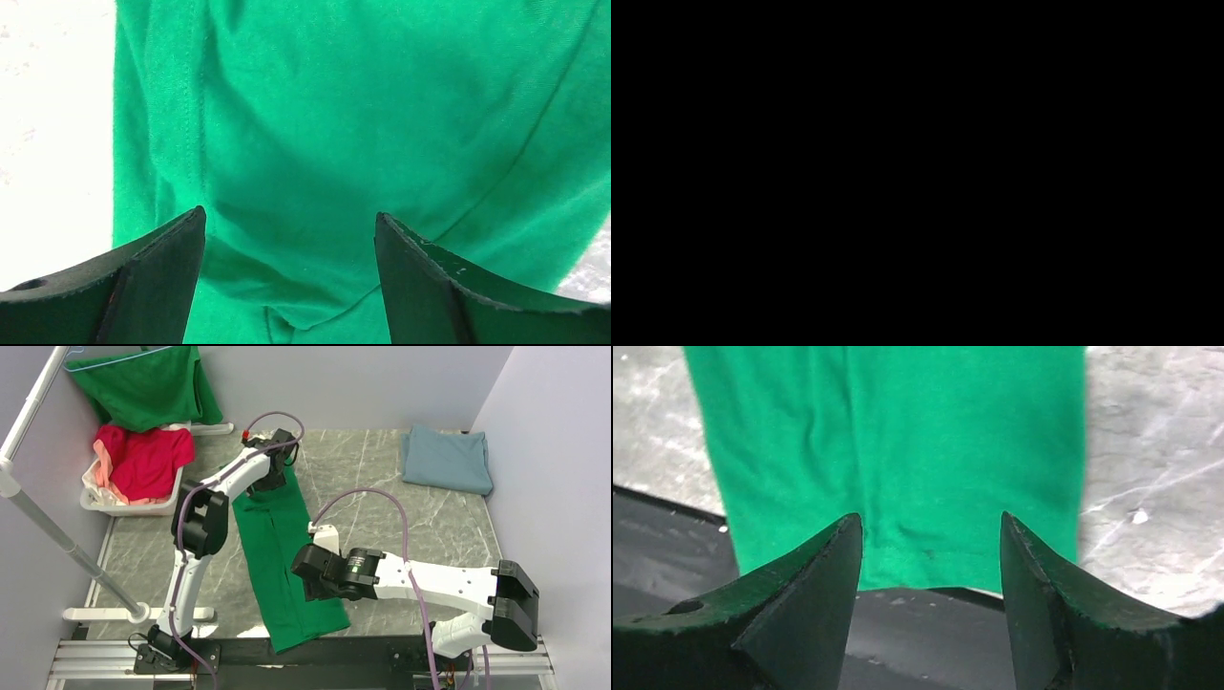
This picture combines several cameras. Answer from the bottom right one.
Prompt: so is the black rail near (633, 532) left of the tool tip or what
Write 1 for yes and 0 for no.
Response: 1

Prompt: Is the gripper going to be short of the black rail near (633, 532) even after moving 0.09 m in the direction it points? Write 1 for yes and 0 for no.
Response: 0

